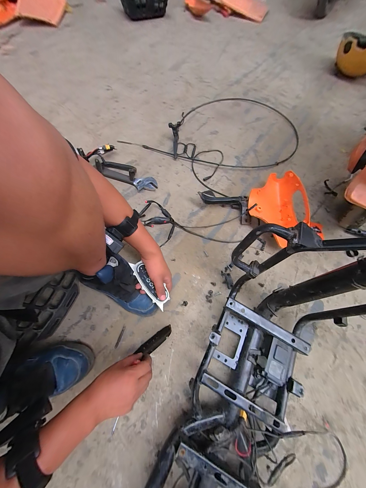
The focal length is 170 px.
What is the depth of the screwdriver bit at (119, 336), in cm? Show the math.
Edges: (125, 325), (115, 348)
Actual size ≈ 7.1 cm
Size in pixels = √((125 − 115)² + (348 − 325)²) = 25 px
Distance from the camera = focal length × actual size ÷ size in pixels = 170 × 7.1 ÷ 25 = 48.3 cm
